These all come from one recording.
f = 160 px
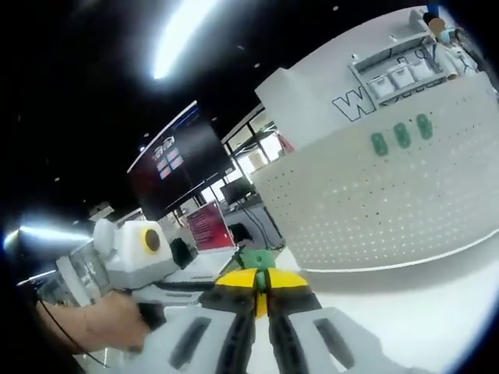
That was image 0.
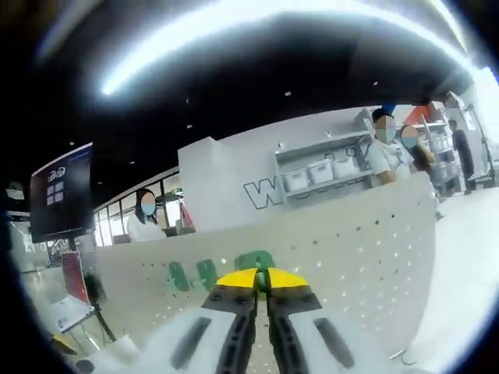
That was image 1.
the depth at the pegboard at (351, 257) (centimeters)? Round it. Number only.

15

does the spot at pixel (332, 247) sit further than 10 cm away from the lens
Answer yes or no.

Yes

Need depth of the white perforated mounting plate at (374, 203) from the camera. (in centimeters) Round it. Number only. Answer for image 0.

28

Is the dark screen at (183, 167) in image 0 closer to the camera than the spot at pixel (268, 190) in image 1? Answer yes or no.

Yes

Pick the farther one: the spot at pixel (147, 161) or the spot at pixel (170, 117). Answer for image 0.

spot at pixel (170, 117)

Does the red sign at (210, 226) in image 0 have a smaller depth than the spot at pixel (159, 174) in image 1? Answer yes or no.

Yes

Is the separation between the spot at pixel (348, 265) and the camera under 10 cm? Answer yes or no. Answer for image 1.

No

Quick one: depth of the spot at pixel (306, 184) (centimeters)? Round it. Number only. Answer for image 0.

37

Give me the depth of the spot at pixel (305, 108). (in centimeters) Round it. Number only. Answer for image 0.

242

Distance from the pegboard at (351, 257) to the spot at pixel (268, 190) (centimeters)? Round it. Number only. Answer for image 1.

251

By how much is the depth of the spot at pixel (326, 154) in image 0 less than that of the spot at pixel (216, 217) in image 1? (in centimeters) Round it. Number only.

229

